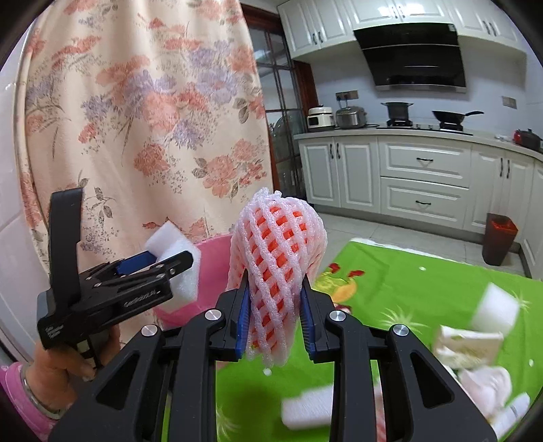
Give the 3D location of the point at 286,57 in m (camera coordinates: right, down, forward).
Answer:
(0.151, -1.804, 1.734)

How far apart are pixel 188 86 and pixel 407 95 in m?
1.902

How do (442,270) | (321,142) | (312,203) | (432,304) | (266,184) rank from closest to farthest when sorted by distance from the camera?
1. (432,304)
2. (442,270)
3. (266,184)
4. (321,142)
5. (312,203)

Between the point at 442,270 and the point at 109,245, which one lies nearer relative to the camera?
the point at 442,270

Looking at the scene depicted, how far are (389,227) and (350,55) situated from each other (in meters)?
1.712

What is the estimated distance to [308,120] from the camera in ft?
5.923

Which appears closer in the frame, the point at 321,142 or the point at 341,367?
the point at 341,367

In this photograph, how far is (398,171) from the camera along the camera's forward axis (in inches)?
51.85

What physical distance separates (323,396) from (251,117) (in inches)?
25.66

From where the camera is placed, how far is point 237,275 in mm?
117

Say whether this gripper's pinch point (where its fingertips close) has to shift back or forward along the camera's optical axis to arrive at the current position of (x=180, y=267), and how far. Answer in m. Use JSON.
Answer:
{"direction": "forward", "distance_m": 0.055}

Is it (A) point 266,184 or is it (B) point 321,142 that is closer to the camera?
(A) point 266,184

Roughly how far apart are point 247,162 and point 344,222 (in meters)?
1.444

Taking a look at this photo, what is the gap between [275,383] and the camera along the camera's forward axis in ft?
0.679

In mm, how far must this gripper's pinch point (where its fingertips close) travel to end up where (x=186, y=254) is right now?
111

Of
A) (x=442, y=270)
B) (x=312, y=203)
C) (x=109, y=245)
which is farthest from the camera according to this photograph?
(x=312, y=203)

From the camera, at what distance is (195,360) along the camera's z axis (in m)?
0.051

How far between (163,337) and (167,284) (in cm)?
8.6

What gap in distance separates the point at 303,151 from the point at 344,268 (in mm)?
1659

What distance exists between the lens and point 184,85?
39.8 cm

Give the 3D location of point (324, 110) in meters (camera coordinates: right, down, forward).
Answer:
(0.479, -1.057, 1.695)

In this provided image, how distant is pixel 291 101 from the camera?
76.44 inches

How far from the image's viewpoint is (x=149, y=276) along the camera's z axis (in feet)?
0.462

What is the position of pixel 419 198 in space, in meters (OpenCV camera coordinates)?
(1.097, -0.200, 1.278)

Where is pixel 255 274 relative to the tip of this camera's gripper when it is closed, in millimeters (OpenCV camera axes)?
(-10, -11, -25)

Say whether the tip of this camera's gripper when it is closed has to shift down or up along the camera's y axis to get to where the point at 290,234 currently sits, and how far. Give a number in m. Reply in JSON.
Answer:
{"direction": "up", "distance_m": 0.031}

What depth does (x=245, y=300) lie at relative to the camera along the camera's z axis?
0.304ft
